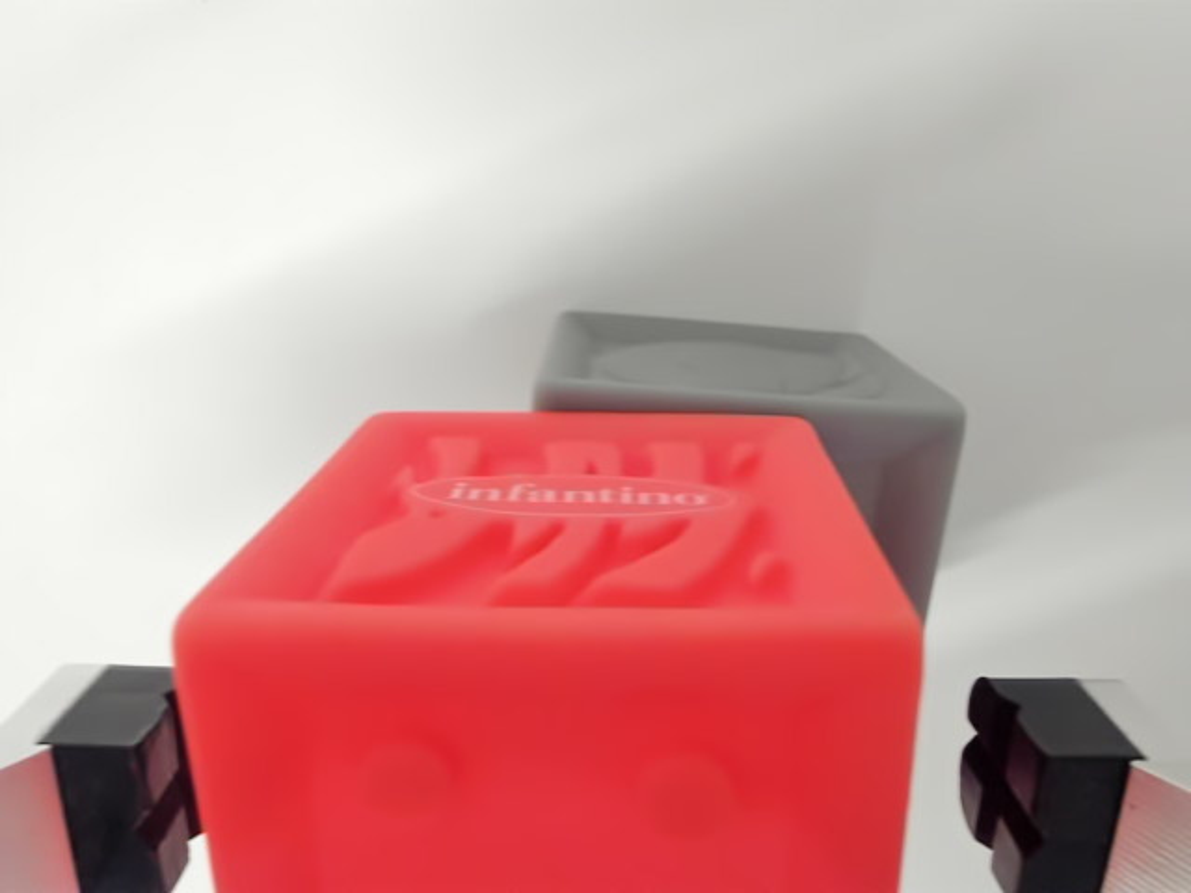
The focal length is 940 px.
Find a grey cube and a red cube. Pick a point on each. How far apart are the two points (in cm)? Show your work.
Grey cube: at (890, 426), depth ~ 11.4 cm
Red cube: at (535, 652), depth ~ 6.5 cm
Difference in the image plane ~ 4.2 cm
Depth difference = 11.4 - 6.5 = 4.9 cm
Distance = sqrt(difference in the image plane**2 + depth difference**2) = sqrt(4.2**2 + 4.9**2) = 6.5 cm
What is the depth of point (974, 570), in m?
0.177
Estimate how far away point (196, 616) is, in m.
0.068
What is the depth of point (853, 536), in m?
0.079
